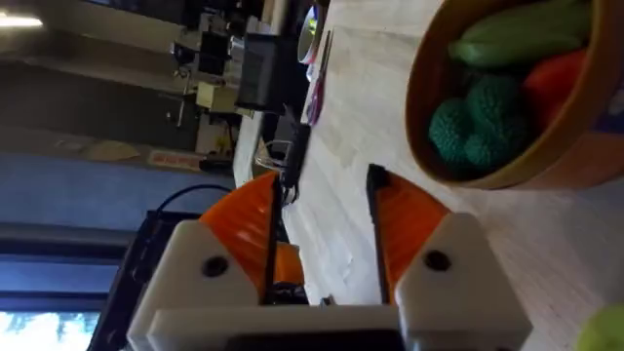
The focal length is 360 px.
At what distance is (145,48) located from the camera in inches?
188.35

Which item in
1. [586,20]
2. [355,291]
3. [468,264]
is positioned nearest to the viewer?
[468,264]

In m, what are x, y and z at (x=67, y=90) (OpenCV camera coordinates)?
(-2.677, -0.873, 3.849)

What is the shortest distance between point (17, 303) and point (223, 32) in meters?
2.88

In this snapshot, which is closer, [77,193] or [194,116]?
[77,193]

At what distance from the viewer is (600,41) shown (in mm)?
153

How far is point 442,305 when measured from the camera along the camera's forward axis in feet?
0.34

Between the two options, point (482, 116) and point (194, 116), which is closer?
point (482, 116)

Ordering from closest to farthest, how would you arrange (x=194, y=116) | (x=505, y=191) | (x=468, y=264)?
(x=468, y=264)
(x=505, y=191)
(x=194, y=116)

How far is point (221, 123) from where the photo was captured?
424.2 centimetres

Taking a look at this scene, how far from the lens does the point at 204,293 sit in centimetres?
10.7

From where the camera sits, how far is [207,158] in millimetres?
2804

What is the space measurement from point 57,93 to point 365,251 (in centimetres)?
439.8

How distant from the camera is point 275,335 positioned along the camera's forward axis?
0.10 m

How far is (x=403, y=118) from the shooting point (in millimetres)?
477

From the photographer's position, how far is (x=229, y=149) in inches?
133.73

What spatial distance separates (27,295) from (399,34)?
121.68 inches

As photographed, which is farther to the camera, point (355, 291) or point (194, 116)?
point (194, 116)

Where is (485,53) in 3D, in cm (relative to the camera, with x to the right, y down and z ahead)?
(11.1, -7.8, 23.5)

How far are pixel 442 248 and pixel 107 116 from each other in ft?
14.24

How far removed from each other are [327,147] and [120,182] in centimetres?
220.7

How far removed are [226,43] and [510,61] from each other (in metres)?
3.69

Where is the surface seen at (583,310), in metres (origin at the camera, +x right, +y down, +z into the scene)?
(0.178, 0.093, 0.238)
